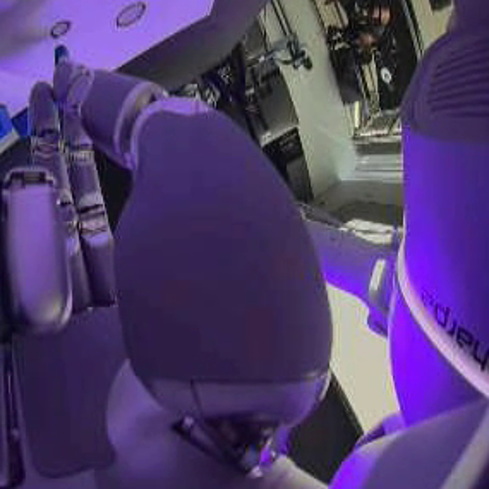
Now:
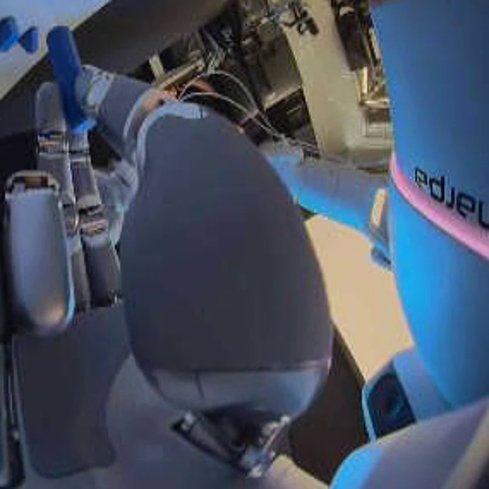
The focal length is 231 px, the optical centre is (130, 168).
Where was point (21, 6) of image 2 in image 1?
[12, 93]
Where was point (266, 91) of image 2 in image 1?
[263, 130]
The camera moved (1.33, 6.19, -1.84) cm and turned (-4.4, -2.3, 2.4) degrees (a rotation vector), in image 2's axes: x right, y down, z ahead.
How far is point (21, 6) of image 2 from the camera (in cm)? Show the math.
Match in image 1: (12, 93)
Lens distortion: too large to triangulate
Depth ≈ 17.4 cm
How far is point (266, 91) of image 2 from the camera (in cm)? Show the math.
Match in image 1: (263, 130)
Lens distortion: too large to triangulate
Depth ≈ 129.5 cm
